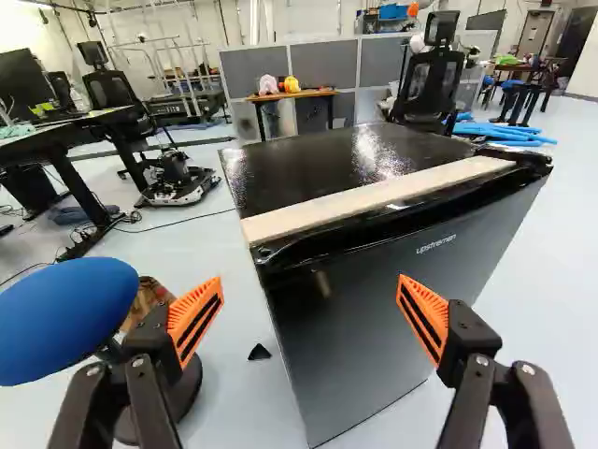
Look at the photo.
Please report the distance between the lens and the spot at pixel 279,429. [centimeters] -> 71.4 centimeters
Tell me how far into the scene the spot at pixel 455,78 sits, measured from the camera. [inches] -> 60.3 inches
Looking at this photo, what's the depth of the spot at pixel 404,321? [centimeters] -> 39.2 centimeters
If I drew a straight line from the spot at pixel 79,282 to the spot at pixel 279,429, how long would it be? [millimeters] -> 707 millimeters
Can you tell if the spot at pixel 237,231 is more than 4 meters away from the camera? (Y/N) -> N
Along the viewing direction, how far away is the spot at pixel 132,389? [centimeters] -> 9.2 centimeters
